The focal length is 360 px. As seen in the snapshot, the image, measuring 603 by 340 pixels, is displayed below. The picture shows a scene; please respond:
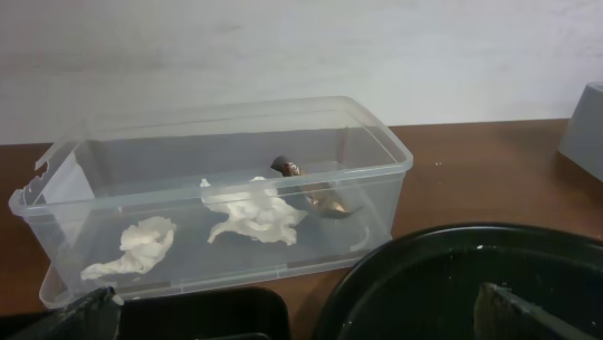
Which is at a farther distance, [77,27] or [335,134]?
[77,27]

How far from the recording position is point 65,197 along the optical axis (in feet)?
1.06

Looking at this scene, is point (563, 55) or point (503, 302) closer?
point (503, 302)

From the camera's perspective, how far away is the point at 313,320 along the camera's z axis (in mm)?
292

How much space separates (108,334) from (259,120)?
377 millimetres

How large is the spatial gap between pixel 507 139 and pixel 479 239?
30.9 cm

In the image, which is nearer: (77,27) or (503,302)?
(503,302)

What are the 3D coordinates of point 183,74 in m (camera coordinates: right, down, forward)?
(-0.186, -0.151, 0.574)

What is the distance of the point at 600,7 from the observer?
23.05 inches

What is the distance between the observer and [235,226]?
0.30 metres

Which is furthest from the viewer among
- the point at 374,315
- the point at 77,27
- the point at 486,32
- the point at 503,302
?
the point at 486,32

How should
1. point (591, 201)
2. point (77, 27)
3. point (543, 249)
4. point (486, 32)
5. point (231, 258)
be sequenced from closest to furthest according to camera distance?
point (231, 258) < point (543, 249) < point (591, 201) < point (77, 27) < point (486, 32)

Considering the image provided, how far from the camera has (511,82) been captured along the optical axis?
0.63 metres

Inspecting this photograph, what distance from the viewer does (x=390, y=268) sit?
33.3 centimetres

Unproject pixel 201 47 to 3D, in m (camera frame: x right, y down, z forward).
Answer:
(-0.153, -0.188, 0.558)

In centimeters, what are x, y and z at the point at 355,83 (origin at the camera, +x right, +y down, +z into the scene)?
(9.1, -14.4, 60.9)

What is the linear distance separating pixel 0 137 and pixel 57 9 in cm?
24.2

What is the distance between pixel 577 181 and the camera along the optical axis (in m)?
0.47

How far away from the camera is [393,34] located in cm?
57.7

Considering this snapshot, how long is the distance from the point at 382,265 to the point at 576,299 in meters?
0.16

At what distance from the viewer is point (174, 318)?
0.27 m

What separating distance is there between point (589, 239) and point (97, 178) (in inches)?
20.79

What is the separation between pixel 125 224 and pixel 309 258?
0.16 meters
